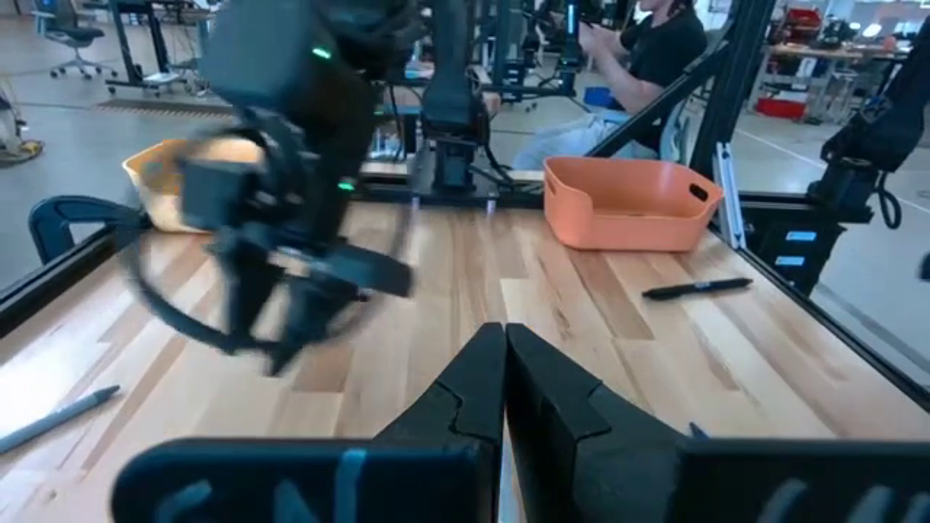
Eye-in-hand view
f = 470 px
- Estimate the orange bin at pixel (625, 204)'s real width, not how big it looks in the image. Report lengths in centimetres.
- 20.0 centimetres
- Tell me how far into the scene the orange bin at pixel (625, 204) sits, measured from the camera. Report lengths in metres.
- 0.662 metres
